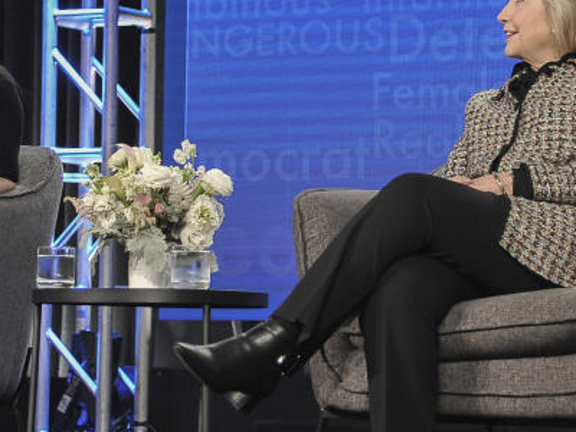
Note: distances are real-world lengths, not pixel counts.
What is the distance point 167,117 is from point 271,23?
561mm

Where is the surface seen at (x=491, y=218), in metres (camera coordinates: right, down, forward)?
(0.35, 0.00, 5.68)

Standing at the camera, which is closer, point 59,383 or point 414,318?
point 414,318

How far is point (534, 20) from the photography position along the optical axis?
6347 millimetres

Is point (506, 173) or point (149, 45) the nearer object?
point (506, 173)

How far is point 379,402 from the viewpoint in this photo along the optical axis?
5311 mm

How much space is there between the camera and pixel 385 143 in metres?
9.87

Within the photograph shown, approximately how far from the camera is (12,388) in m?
6.70

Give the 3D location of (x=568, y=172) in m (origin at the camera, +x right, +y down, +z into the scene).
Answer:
(0.50, -0.08, 5.89)

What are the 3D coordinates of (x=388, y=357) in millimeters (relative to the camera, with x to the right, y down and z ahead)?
(163, 231, 5348)

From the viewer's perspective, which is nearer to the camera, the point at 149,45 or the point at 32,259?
the point at 32,259

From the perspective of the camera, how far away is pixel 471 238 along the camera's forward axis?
562 cm

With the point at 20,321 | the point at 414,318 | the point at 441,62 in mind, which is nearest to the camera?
the point at 414,318

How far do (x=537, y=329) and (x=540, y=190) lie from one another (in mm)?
505

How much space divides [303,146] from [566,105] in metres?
4.06

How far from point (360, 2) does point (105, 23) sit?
2.62ft

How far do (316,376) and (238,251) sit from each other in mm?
4380

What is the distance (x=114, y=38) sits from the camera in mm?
9818

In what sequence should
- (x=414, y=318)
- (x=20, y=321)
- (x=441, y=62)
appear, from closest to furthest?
(x=414, y=318) → (x=20, y=321) → (x=441, y=62)

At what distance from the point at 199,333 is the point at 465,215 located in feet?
16.8

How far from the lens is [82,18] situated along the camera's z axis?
10.1m

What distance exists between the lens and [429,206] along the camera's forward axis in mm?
5583

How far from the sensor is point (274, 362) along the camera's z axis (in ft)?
17.5
